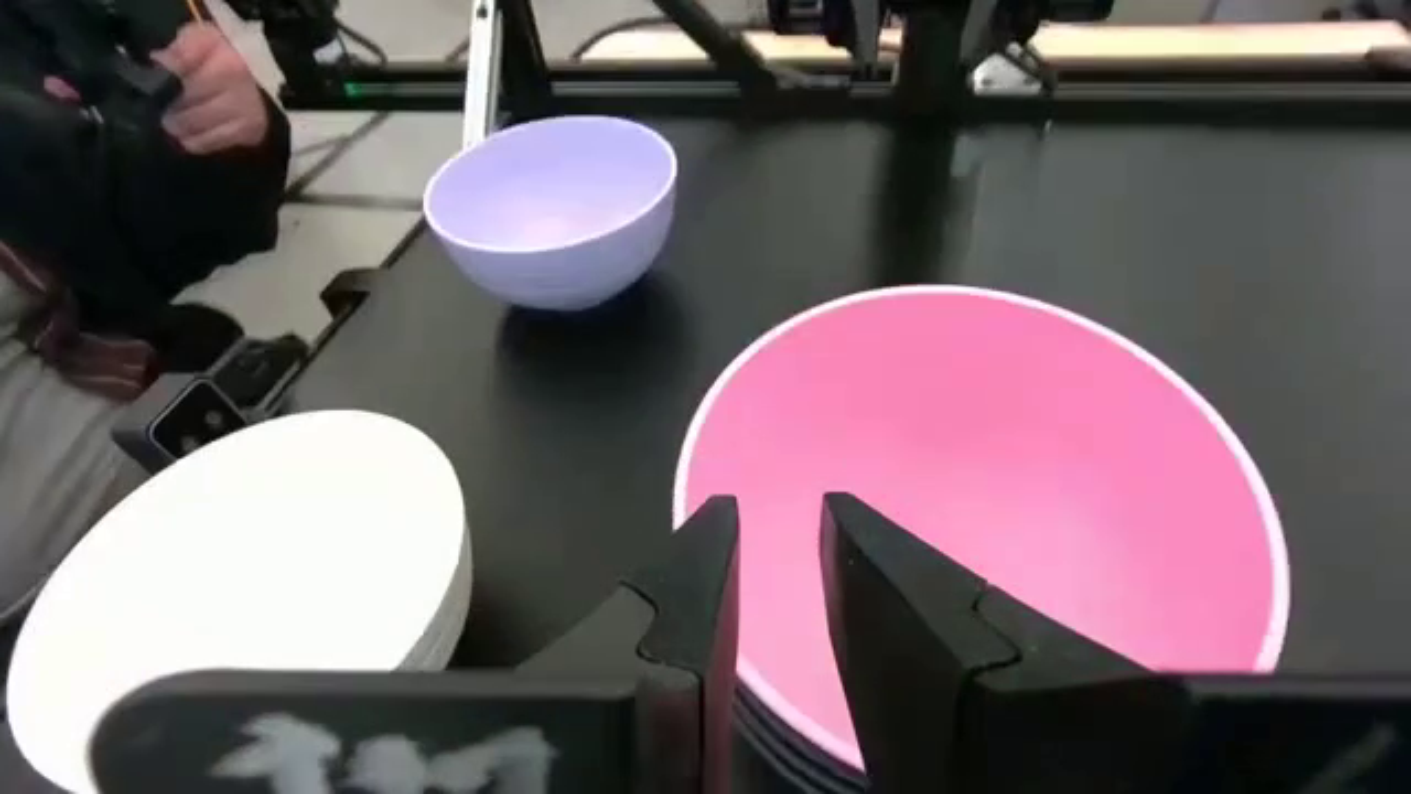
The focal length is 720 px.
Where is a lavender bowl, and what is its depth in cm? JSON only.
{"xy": [545, 206], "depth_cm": 46.7}
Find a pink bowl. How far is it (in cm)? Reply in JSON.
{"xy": [949, 400], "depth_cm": 24.2}
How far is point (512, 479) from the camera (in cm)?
36.2
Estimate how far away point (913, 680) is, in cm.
7.0
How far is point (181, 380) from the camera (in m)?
0.363
